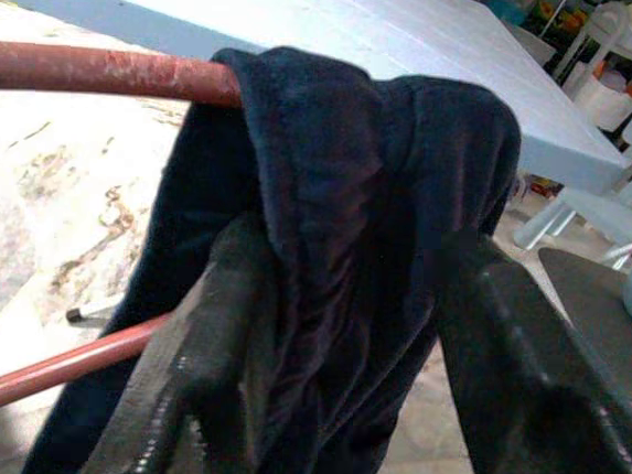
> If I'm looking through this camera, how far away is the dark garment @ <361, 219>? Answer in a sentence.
From the viewpoint of this photo, the dark garment @ <361, 219> is 9.7 centimetres away.
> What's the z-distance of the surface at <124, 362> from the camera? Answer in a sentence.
The distance from the camera to the surface at <124, 362> comes out to 10.5 centimetres.
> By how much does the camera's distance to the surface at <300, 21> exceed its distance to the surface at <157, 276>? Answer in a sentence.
The camera's distance to the surface at <300, 21> is greater than its distance to the surface at <157, 276> by 40.9 centimetres.
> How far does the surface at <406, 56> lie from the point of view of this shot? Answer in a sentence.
The surface at <406, 56> has a depth from the camera of 53.8 centimetres.
